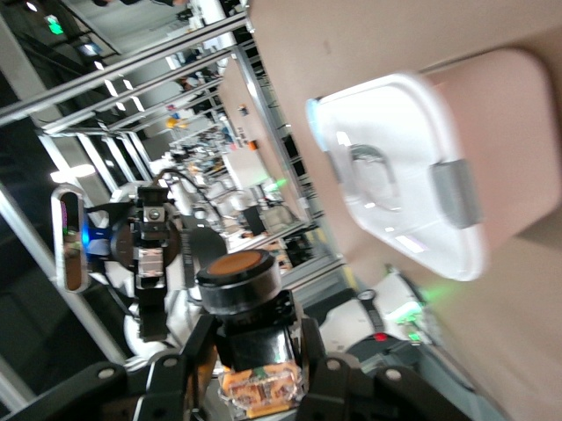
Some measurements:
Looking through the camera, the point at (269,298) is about 13.6 centimetres away.
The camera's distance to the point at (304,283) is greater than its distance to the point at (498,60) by 141.5 centimetres.
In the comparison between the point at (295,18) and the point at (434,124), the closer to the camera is the point at (434,124).
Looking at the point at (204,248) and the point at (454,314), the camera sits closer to the point at (204,248).
